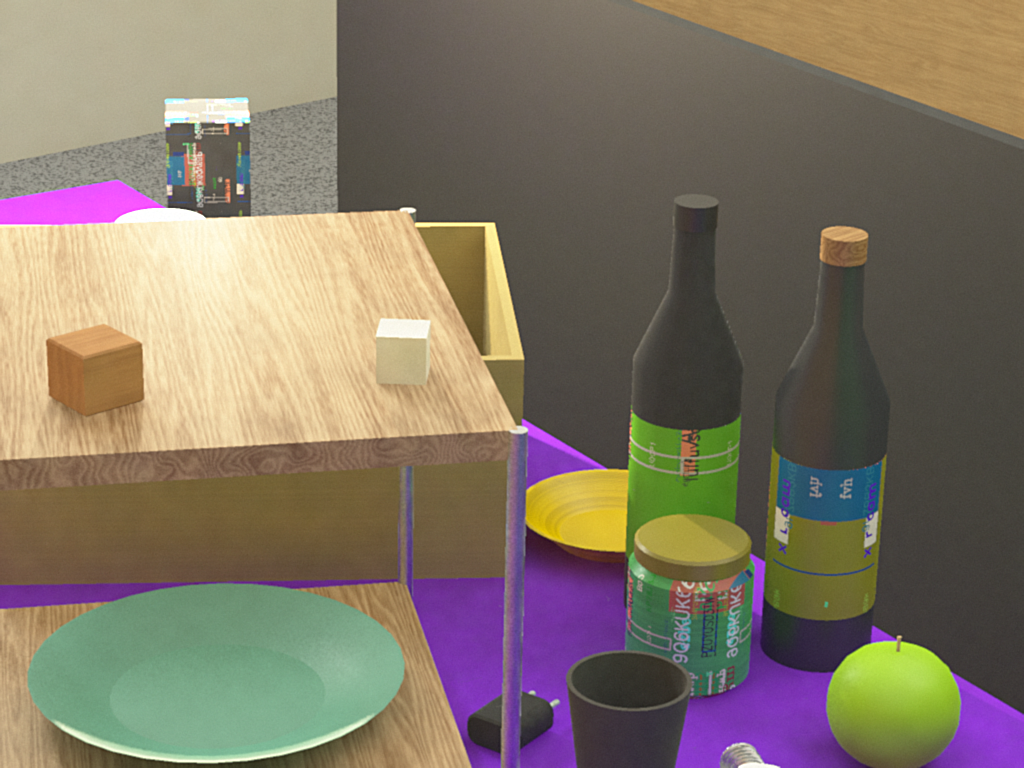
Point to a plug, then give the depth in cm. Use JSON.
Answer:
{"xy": [490, 721], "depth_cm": 166.7}

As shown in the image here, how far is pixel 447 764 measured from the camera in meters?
1.624

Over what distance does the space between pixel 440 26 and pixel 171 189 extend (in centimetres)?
49.3

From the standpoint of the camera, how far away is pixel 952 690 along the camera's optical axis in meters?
1.640

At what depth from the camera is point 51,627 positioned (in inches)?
70.15

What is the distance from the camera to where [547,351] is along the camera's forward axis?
8.649 feet

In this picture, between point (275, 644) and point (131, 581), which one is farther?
point (131, 581)

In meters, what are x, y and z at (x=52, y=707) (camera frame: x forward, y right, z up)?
(1.638, -0.286, -0.202)

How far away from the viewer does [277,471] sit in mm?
1393

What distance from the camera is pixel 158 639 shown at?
175.2 cm

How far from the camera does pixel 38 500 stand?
1.855m

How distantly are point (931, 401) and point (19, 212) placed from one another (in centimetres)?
99.1

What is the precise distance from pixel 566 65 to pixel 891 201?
46.4 centimetres

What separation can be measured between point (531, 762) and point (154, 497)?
36.8 centimetres

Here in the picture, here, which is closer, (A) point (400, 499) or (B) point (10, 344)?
(B) point (10, 344)

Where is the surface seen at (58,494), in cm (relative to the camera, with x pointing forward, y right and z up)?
(185.5, -32.0, -7.8)

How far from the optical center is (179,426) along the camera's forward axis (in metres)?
1.406

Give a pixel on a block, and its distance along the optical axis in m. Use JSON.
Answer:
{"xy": [403, 351], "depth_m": 1.461}

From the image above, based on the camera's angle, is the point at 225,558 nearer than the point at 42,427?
No
